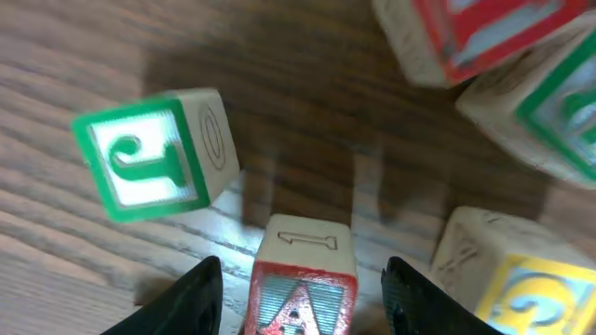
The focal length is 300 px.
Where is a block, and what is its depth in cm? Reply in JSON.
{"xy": [155, 143], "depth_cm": 7.5}
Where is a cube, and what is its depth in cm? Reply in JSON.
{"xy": [512, 271], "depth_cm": 7.8}
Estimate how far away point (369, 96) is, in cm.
9.8
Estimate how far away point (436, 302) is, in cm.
6.4
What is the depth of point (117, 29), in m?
0.097
